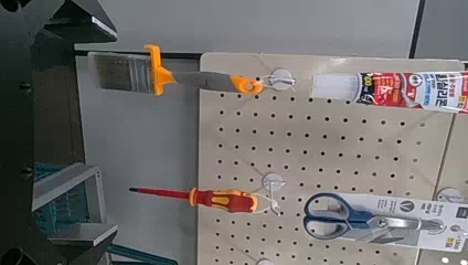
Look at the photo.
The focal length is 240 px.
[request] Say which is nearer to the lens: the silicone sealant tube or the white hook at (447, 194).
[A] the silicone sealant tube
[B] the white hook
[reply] A
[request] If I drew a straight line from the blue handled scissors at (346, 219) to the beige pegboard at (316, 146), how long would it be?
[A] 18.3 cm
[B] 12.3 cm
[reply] B
